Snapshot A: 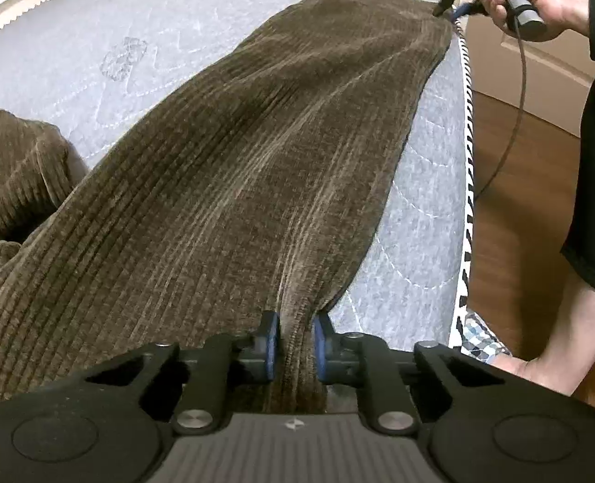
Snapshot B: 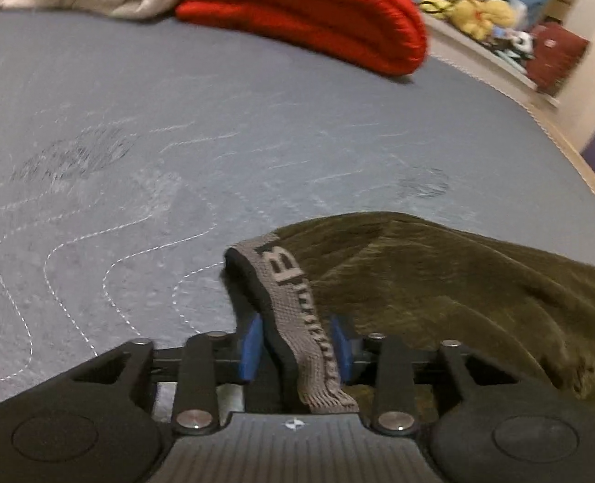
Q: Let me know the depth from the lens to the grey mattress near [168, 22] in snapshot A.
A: Roughly 45.4 centimetres
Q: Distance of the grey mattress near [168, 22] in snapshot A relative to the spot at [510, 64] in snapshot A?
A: Roughly 107.8 centimetres
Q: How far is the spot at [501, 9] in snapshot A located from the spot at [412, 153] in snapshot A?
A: Roughly 26.3 centimetres
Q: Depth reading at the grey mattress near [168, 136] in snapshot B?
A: Roughly 37.8 centimetres
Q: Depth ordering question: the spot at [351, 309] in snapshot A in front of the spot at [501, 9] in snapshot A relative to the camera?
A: Yep
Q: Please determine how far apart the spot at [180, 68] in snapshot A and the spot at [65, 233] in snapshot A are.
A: Roughly 26.8 centimetres
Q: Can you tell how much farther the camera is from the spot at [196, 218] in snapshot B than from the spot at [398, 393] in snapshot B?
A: Roughly 24.4 centimetres
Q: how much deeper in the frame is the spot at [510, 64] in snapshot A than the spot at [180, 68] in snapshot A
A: Roughly 54.0 centimetres
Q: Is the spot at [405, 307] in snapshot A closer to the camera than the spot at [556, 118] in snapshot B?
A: Yep
